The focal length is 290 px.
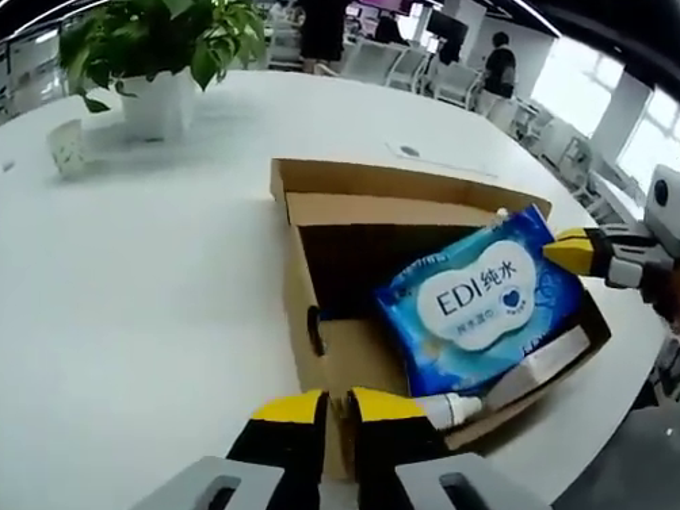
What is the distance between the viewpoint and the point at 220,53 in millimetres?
318

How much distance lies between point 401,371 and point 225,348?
0.480 feet

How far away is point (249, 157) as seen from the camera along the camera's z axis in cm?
40.3

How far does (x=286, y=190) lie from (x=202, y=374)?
0.216 metres

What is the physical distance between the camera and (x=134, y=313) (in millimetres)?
204

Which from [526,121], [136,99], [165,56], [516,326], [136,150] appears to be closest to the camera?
[516,326]

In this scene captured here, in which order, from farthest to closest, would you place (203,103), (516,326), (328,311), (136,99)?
(203,103)
(136,99)
(328,311)
(516,326)

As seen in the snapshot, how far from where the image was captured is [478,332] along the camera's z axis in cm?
19.8

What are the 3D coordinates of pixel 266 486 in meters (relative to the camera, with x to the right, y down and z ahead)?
(-0.016, 0.051, 0.047)

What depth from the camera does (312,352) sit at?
0.152m

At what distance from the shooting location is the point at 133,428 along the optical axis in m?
0.142

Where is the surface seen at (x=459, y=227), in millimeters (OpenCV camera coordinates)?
(103, -24, 232)

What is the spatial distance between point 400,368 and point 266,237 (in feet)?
0.617

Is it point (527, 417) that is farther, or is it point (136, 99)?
point (136, 99)

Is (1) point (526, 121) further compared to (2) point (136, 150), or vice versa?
(1) point (526, 121)

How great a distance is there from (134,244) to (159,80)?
0.868 feet

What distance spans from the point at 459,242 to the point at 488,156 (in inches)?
23.40

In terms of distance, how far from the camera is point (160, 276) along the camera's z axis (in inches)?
9.30

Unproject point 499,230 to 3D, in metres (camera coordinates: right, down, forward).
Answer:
(0.133, -0.021, 0.214)

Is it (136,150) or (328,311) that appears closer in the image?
(328,311)

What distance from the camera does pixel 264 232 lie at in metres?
0.304

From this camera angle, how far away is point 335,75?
179.6 centimetres

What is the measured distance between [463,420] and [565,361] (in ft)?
0.366
